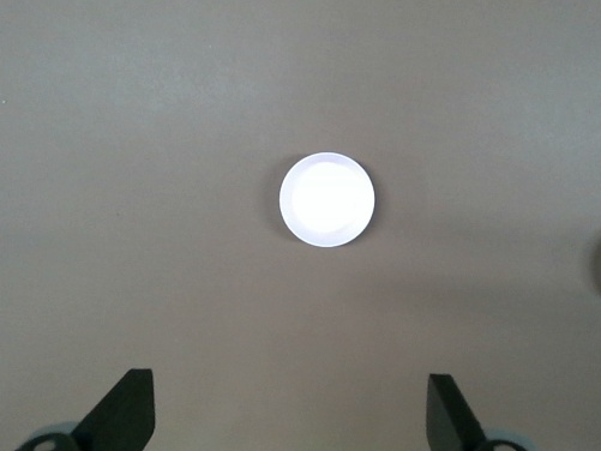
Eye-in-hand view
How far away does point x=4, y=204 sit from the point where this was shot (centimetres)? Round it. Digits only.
66
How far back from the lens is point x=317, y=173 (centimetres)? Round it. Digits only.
62
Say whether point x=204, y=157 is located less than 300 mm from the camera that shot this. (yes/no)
no
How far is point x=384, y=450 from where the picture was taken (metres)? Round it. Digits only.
0.69
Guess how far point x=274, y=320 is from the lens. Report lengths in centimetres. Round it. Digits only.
67
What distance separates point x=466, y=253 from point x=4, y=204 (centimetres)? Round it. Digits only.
64
